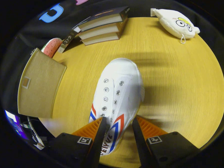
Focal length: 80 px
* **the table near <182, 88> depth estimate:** 5.1 inches.
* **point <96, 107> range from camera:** 5.7 inches.
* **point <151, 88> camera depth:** 6.3 inches.
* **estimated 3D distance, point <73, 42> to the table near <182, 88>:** 23.3 inches.
